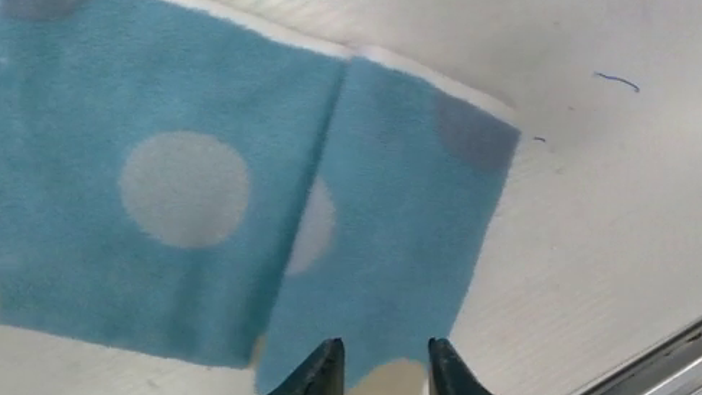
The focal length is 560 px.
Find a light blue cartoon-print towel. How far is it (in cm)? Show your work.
Pixel: (193, 180)
Edges: (134, 350), (247, 15)
Apparent size = √((247 - 134)² + (350 - 15)²) = 354 px
Real size ≈ 14.1 cm
Distance = focal length · real size / apparent size = 560 · 14.1 / 354 = 22.3 cm
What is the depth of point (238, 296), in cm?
23.5
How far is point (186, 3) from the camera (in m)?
0.204
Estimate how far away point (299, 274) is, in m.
0.235
